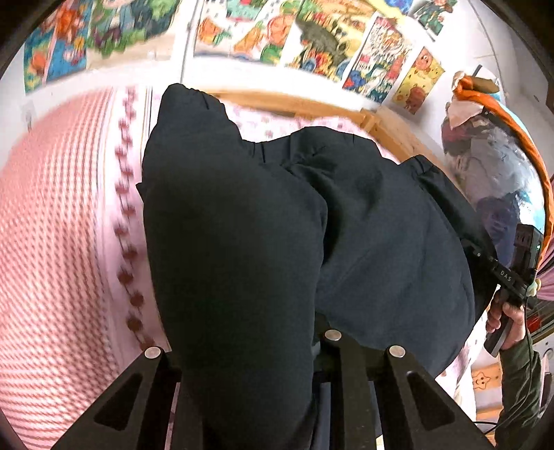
Please tell me the depth of the spot at pixel (x=333, y=71) as seen from the camera. Use cm. Digits only.
Answer:
54.7
What depth does the camera see the spot at pixel (x=346, y=79) at in cm? Digits only.
Answer:
58.5
Between the spot at pixel (x=362, y=245) and the spot at pixel (x=430, y=151), how far is it in cm? Digits only.
Answer:
74.7
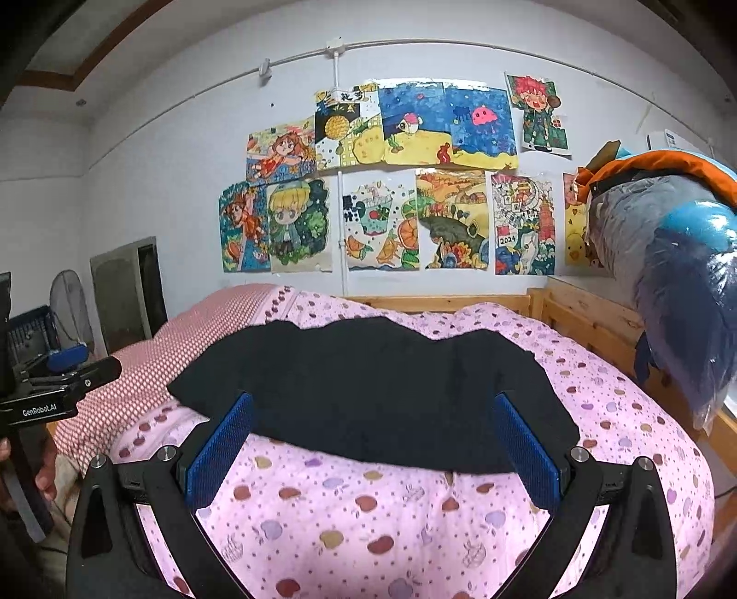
Please tell me the depth of the spot at pixel (x=282, y=346) as seen from the camera. Use cm. Digits only.
Answer:
41.7
What depth does the camera see the spot at pixel (x=495, y=113) at in cm? Digits only.
Answer:
79.7
Between the spot at pixel (x=388, y=336) and the spot at pixel (x=267, y=214), how far is it in cm? Digits only.
Answer:
82.7
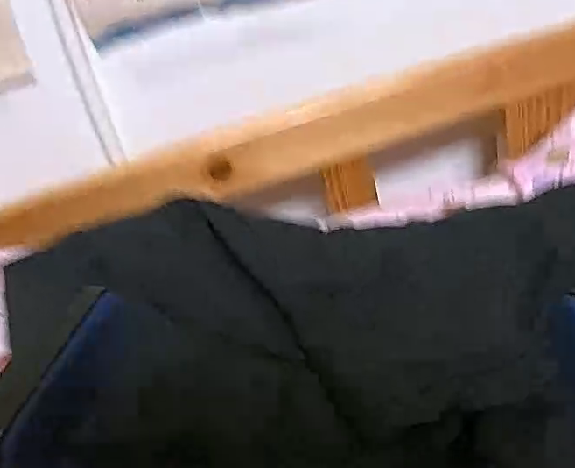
Please tell me the depth of the spot at pixel (x=35, y=362) as seen from the camera. Use cm. Digits only.
Answer:
9.2
What depth does the camera see the spot at pixel (x=161, y=21) at in cm? Digits only.
Answer:
42.7
Between the spot at pixel (x=412, y=451) and the spot at pixel (x=157, y=187), how far is it in cm? Digits only.
Answer:
32.8
